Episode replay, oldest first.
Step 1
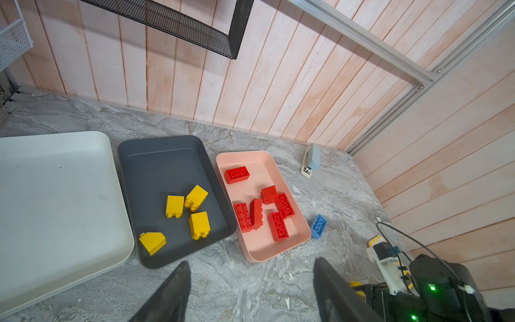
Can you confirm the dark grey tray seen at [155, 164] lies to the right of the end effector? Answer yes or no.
No
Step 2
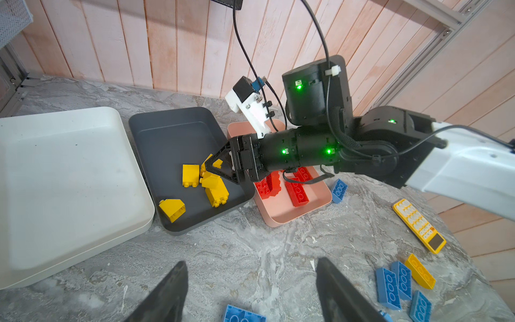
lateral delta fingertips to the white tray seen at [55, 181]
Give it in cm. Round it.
34 cm left
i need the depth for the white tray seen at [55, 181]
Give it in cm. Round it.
31 cm
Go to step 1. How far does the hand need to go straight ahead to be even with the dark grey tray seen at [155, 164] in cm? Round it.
34 cm
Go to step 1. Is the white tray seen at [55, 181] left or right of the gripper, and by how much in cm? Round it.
36 cm left
